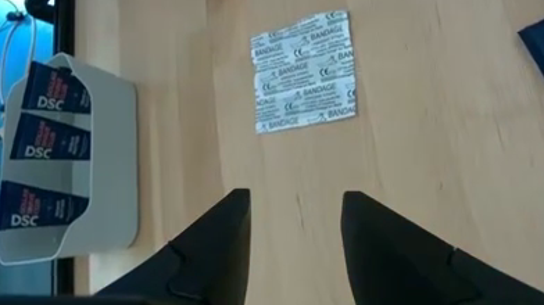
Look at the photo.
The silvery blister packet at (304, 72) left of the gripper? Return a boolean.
false
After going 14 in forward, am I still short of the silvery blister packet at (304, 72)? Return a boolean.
false
